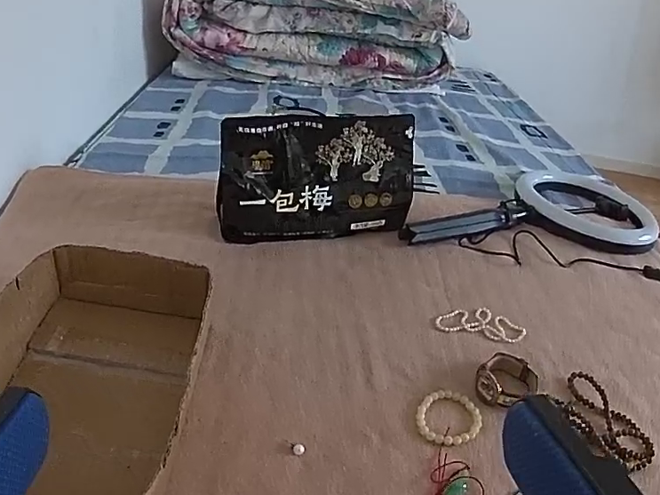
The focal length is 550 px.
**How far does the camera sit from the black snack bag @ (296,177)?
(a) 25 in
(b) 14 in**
a

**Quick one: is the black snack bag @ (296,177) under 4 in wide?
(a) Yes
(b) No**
b

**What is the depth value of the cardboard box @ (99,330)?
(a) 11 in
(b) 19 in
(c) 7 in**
b

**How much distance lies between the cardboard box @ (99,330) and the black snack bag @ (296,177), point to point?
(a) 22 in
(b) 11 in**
b

